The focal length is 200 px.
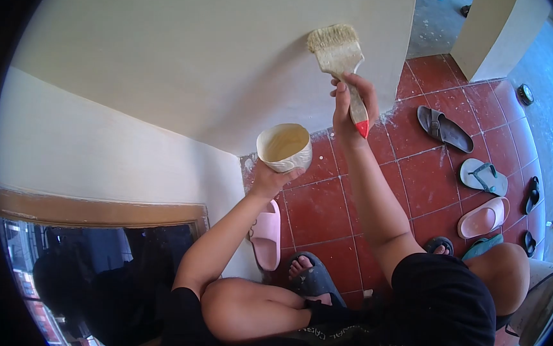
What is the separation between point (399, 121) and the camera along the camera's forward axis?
1.808ft

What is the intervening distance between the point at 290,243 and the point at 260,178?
0.35 meters

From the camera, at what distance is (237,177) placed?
0.70 m

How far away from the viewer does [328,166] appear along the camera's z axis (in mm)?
625

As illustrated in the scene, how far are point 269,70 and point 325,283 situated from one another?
59.5 cm

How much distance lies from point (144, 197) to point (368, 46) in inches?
20.65

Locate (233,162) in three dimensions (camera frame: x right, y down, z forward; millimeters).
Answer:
(-154, -36, 703)

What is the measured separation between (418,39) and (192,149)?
0.98 metres

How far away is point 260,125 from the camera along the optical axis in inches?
22.37

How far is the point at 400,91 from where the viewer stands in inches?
21.80

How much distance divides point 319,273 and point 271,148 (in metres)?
0.42

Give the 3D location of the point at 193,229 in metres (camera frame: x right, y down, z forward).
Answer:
(-0.220, 0.146, 0.470)

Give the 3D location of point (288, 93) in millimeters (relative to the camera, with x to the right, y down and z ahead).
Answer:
(24, -177, 415)

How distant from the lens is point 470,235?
0.38 meters

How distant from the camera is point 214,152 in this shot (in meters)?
0.61

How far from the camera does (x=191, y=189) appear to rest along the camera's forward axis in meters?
0.48

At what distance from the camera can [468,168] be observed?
408mm

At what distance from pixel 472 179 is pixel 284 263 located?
0.69 m
